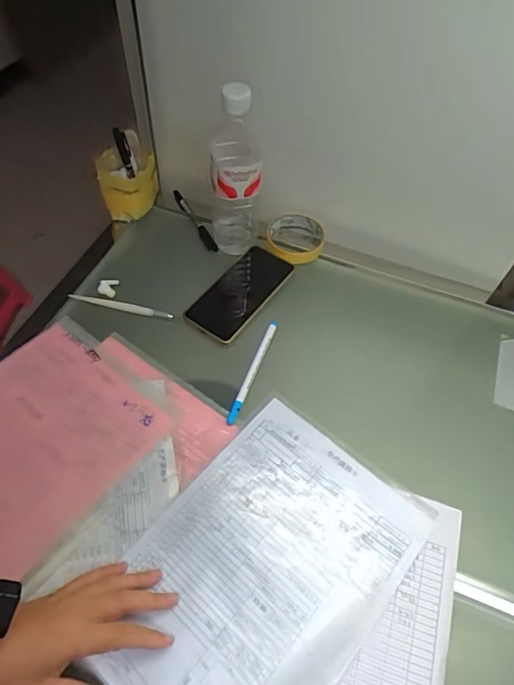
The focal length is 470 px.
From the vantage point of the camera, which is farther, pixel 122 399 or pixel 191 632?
pixel 122 399

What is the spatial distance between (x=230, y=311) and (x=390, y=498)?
1.303ft

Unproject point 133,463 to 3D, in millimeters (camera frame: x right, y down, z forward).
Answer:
(-131, 129, 496)

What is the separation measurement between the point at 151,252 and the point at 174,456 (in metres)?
0.306

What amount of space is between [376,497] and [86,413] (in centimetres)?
32.6

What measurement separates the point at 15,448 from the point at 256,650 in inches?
12.25

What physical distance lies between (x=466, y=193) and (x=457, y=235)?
77 millimetres

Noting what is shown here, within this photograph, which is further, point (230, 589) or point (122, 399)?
point (122, 399)

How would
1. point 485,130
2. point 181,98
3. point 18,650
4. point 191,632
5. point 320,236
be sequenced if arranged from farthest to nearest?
point 320,236
point 181,98
point 485,130
point 191,632
point 18,650

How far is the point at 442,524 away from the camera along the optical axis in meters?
0.466

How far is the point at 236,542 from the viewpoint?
0.451 meters

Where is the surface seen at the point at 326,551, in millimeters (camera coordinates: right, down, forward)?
(67, 202, 451)

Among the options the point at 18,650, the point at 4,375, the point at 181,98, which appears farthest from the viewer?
the point at 181,98

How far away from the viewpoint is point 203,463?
497 millimetres

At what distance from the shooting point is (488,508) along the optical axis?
2.470 feet

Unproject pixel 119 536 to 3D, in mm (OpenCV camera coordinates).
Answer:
(-134, 189, 455)

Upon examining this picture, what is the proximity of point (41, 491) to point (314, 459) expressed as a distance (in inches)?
11.17

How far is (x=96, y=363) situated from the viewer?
554 mm

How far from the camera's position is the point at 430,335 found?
67.7cm

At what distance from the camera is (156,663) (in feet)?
1.299

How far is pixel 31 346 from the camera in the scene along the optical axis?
55.2cm

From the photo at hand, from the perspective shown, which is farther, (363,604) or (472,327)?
(472,327)

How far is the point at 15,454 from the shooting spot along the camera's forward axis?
490 mm
